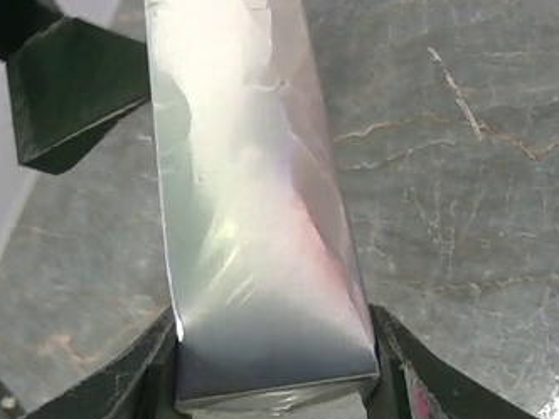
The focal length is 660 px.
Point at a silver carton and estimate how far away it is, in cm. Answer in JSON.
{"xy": [253, 162], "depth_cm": 13.2}
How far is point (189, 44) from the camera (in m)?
0.145
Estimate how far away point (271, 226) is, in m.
0.126
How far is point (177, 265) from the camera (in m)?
0.125
